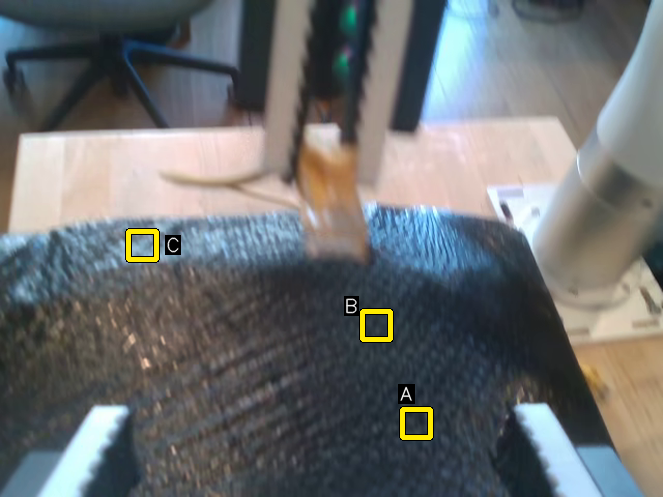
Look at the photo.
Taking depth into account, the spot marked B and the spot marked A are 75 millimetres apart.
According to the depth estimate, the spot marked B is 461 millimetres from the camera.
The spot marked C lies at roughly 475 millimetres from the camera.
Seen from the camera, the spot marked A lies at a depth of 425 millimetres.
